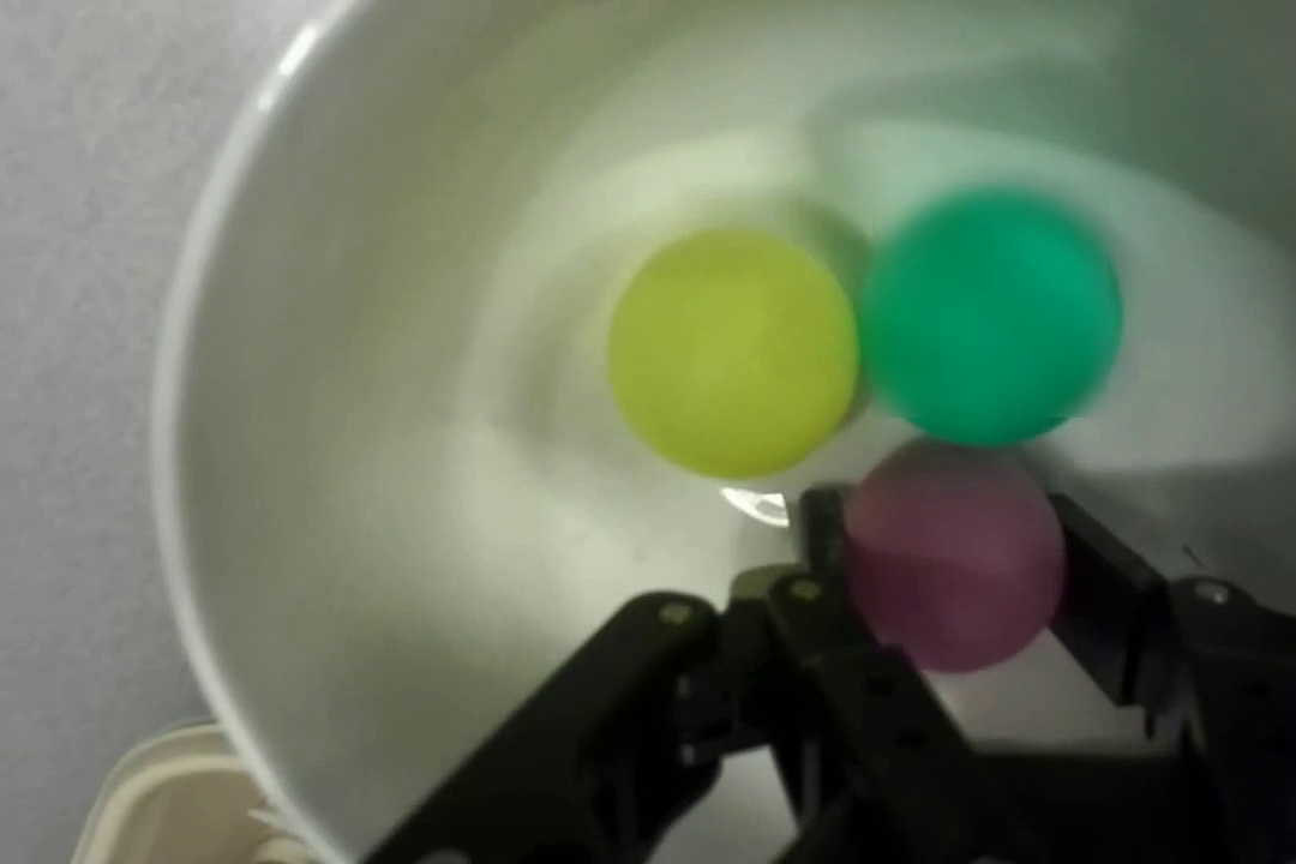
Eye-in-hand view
Prompt: distance camera the green ball located at (993, 316)
Use meters.
Response: 0.132 m.

Prompt: Grasp planning: width of the green ball located at (993, 316) in meters?
Response: 0.040 m.

Prompt: Not the length, the width: how wide is the yellow ball located at (732, 340) in meters?
Response: 0.040 m.

